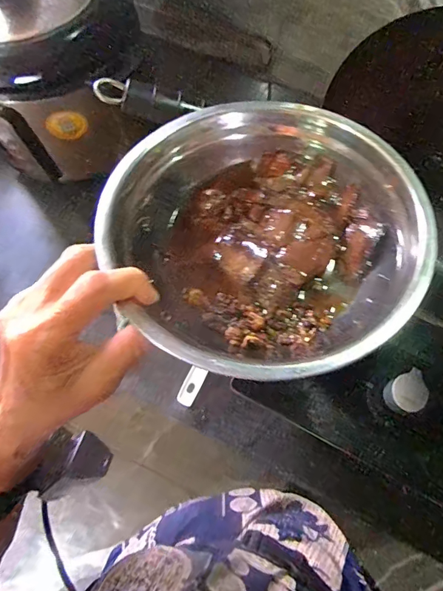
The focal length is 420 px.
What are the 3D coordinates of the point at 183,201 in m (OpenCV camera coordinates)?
(-0.027, -0.073, 0.318)

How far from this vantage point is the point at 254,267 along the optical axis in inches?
11.49

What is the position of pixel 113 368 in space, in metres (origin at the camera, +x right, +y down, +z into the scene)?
(-0.057, 0.038, 0.246)

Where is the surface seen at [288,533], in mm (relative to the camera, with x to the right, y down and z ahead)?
(66, 220, 418)

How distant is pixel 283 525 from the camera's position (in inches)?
16.87

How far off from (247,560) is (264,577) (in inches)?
0.70

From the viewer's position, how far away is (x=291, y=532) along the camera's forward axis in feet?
1.384

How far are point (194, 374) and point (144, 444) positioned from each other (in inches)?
30.00

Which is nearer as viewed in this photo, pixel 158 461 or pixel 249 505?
pixel 249 505

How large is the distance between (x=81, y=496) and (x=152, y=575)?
1.044 m

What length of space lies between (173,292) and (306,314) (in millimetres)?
94

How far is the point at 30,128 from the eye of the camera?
22.98 inches

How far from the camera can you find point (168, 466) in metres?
1.273

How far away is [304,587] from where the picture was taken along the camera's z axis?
350mm

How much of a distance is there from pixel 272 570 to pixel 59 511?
1033 mm

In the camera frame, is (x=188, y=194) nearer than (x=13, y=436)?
No

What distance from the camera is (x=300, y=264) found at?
0.290 meters

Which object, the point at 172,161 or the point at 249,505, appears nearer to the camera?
the point at 172,161

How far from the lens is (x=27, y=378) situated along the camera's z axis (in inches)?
9.27

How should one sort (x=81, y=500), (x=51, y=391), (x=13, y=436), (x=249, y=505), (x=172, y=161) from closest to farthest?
(x=51, y=391) < (x=13, y=436) < (x=172, y=161) < (x=249, y=505) < (x=81, y=500)

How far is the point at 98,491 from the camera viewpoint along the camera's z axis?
124.6 centimetres

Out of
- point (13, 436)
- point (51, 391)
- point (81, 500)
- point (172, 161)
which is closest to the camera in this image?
point (51, 391)

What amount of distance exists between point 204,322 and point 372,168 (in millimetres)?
168
